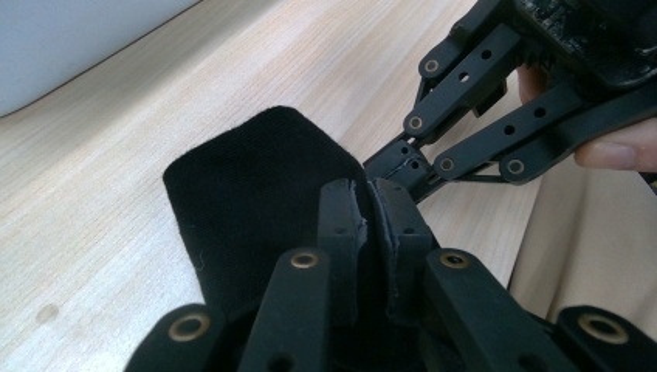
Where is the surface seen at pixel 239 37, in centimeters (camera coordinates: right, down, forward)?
(-5.0, -8.3, 18.8)

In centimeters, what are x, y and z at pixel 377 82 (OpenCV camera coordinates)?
(2.9, -6.1, 19.9)

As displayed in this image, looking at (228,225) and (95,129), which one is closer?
(228,225)

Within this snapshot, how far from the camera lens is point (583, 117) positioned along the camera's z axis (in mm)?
103

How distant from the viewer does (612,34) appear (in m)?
0.098

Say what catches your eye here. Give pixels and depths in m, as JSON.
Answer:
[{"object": "black knitted cloth", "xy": [256, 192], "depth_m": 0.094}]

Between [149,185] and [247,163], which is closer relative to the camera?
[247,163]

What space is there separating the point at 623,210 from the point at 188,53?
1.097ft

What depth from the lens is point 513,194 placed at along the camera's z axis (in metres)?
0.190

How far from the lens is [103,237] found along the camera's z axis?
0.432ft

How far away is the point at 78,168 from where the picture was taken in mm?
140

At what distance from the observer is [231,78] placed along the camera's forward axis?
176 mm

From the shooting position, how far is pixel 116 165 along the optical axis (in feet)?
0.474

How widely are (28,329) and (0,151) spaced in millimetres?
73

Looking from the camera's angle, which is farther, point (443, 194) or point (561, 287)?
point (561, 287)

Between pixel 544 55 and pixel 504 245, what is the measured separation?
0.098m

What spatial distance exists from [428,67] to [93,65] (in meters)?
0.154

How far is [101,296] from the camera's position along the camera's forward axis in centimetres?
12.4
